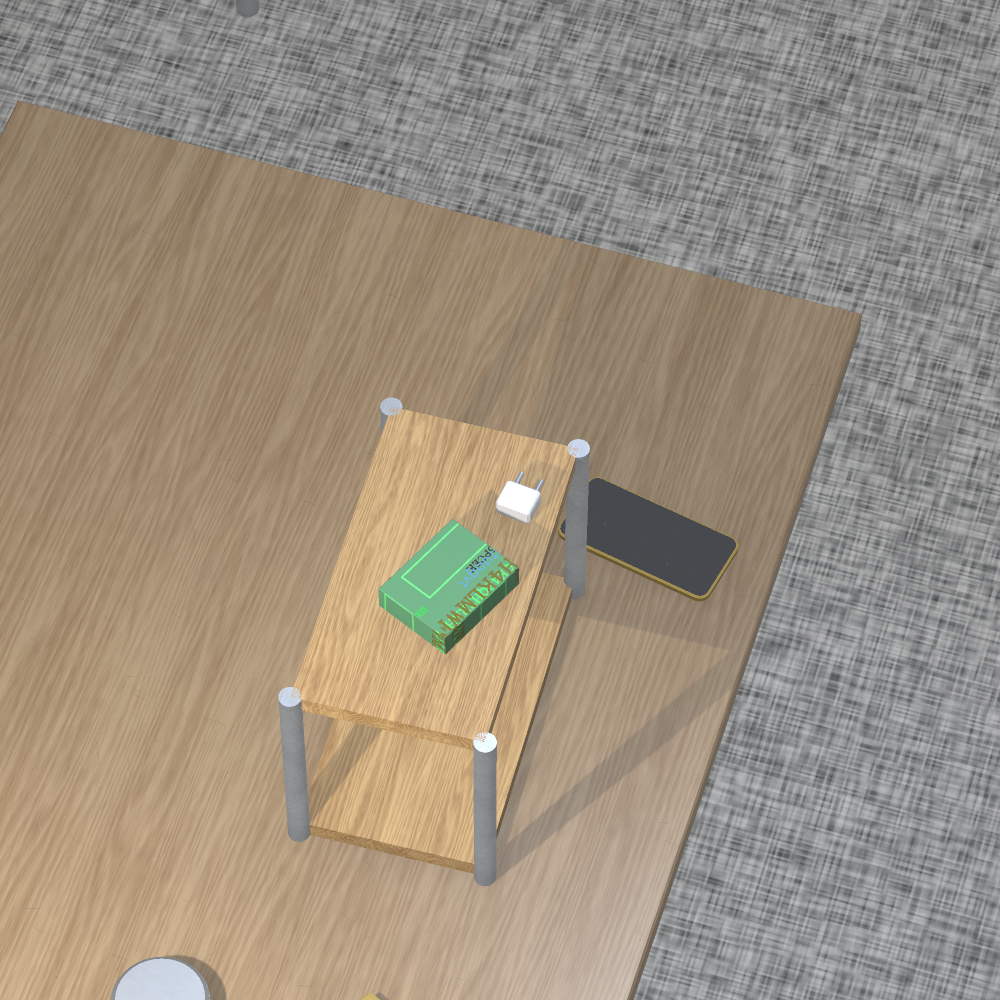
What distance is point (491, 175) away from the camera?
5.290 meters

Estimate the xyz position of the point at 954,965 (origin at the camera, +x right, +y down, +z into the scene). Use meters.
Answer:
(0.480, 0.492, 4.693)

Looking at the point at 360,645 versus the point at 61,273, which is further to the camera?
the point at 61,273

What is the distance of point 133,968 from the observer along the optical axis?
12.503ft

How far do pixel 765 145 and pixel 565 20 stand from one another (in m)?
0.308

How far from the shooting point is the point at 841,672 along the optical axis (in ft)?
16.071

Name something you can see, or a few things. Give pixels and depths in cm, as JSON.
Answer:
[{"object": "phone", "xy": [655, 540], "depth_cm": 409.3}, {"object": "charger", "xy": [519, 500], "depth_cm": 383.0}]

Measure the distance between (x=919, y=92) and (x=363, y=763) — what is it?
67.40 inches

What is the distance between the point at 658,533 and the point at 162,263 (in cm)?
56.9

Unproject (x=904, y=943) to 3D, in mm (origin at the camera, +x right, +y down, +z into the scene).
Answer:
(429, 470, 4708)

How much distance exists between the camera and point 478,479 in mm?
3865

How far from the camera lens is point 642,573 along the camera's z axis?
160.42 inches

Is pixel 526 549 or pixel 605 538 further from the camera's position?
pixel 605 538

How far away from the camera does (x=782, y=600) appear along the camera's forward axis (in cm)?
495.2

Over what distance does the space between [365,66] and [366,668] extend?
176.2cm

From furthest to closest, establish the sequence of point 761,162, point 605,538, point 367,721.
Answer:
1. point 761,162
2. point 605,538
3. point 367,721

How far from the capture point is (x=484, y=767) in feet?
12.236

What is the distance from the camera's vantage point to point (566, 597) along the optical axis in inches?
159.31
